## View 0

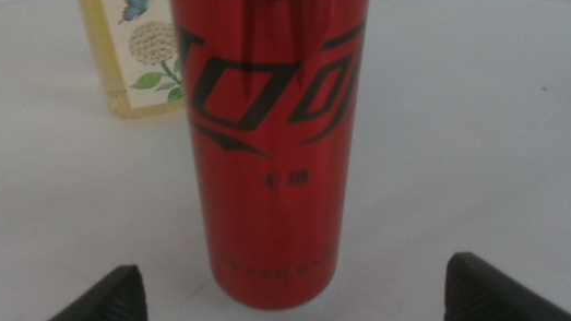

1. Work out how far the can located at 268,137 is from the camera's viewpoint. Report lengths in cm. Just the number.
14.8
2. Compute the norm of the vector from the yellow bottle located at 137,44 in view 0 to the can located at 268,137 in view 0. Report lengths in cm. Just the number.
16.6
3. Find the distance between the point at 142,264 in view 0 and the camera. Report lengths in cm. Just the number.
21.9
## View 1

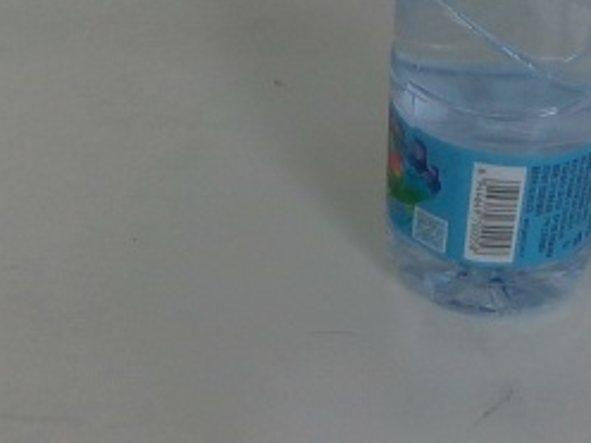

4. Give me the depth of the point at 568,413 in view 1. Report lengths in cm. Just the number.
28.6
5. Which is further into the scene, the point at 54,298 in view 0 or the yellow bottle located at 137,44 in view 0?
yellow bottle located at 137,44 in view 0
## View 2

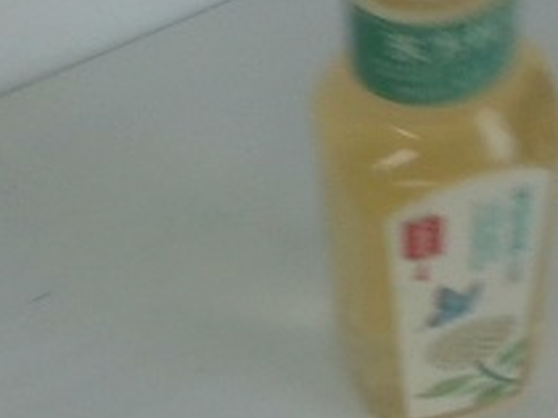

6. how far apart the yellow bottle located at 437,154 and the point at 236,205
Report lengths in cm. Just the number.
19.5
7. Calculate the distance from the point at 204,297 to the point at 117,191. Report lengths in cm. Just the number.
7.0
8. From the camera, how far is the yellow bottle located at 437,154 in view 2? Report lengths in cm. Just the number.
30.1
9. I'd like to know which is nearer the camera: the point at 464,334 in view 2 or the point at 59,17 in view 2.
point at 464,334 in view 2
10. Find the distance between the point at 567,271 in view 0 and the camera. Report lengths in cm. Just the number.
21.7
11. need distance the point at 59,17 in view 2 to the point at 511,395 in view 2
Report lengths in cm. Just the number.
25.9
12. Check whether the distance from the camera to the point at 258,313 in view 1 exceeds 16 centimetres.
Yes
